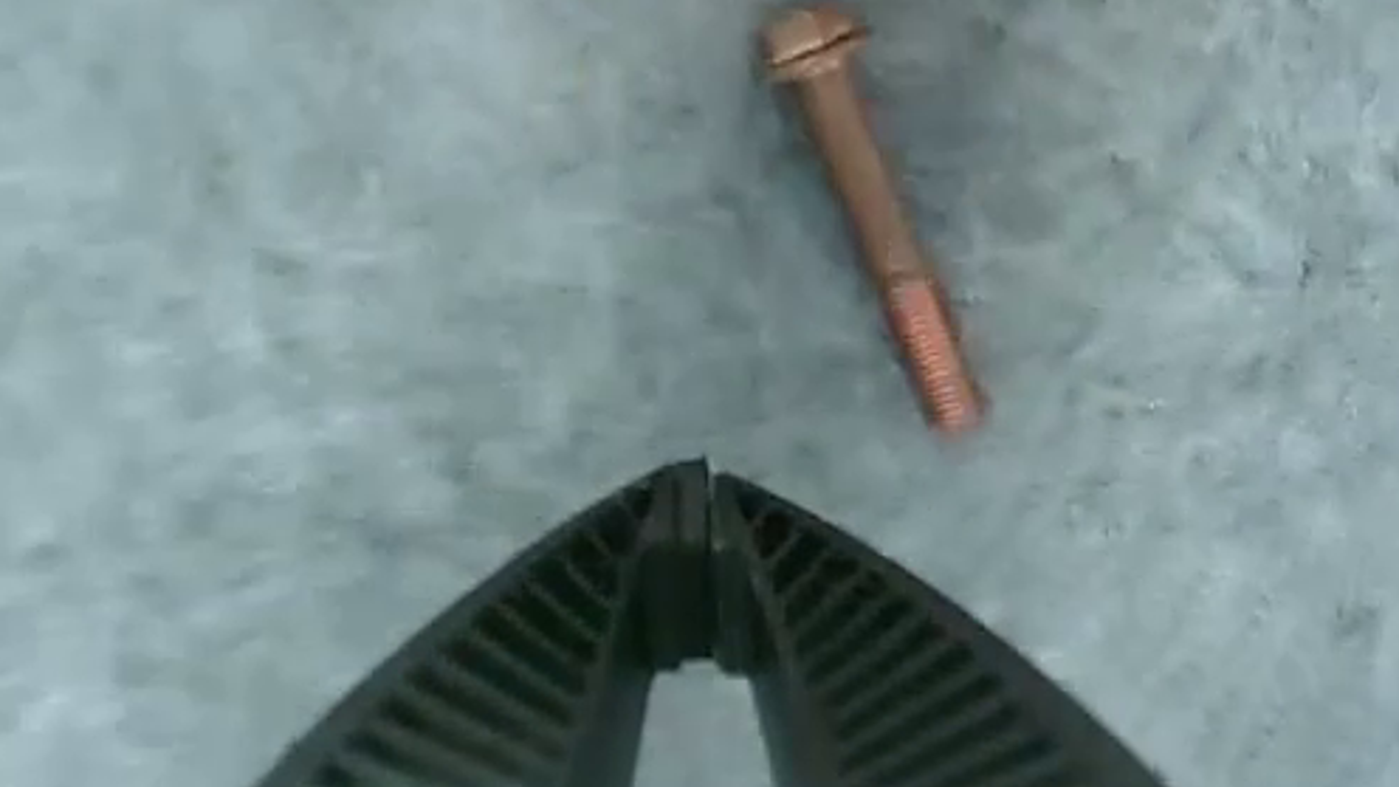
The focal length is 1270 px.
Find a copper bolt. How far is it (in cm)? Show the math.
Location: (870, 212)
Edge pixels: (801, 5), (935, 427)
Size in the image = √((935 - 801)² + (427 - 5)²) = 443 px
Actual size ≈ 7.5 cm
Distance = focal length × actual size / size in the image = 1270 × 7.5 / 443 = 21.5 cm
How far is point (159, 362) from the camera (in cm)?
18.9
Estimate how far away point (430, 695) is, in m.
0.092
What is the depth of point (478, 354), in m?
0.201
